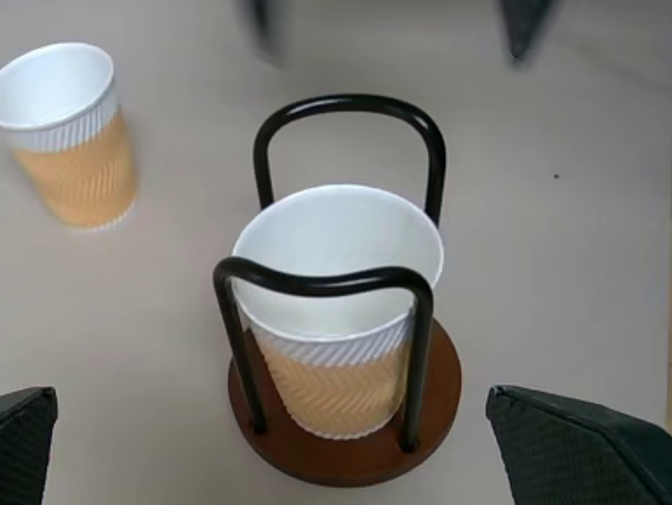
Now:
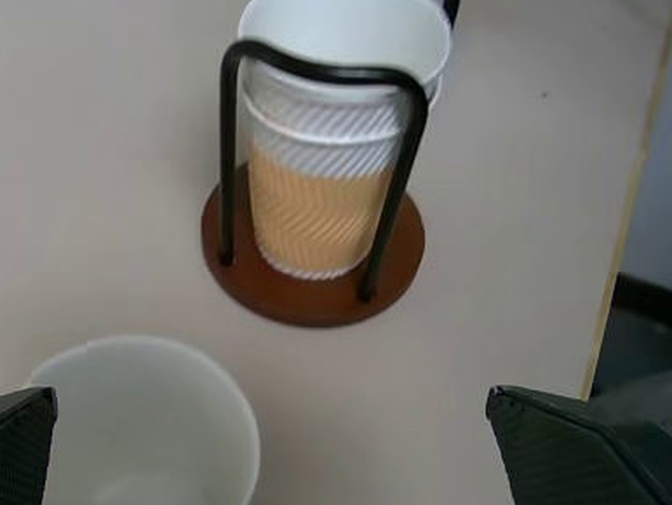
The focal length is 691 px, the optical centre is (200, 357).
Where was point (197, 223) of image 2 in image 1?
[225, 391]
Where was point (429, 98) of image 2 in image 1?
[430, 281]
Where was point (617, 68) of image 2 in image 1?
[630, 137]
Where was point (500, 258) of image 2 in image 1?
[543, 374]
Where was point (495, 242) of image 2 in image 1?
[534, 357]
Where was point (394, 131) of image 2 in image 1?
[401, 316]
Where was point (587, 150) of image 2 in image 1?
[615, 235]
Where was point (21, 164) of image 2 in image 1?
[48, 348]
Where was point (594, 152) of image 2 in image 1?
[623, 235]
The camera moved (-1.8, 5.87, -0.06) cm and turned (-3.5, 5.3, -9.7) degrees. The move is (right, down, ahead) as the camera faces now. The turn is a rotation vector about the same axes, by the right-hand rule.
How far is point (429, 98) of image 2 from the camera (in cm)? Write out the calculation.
Match in image 1: (430, 281)
Lens distortion: small
Without the rotation = (430, 281) rotated by (3.5, -5.3, 9.7) degrees = (375, 275)
Shift in y = 275 - 98 = 177 px
Pixels from centre = 275 - 357 = -82 px
Depth = (focal length · move down - pixels from centre · move ahead) / shift = (691 · 5.87 - (-82) · (-0.06)) / 177 = (4056.17 - 4.92) / 177 = 4051.25 / 177 = 22.9 cm
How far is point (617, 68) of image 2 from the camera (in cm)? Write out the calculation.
Match in image 1: (630, 137)
Lens distortion: too large to triangulate
Depth by eye ≈ 38.2 cm
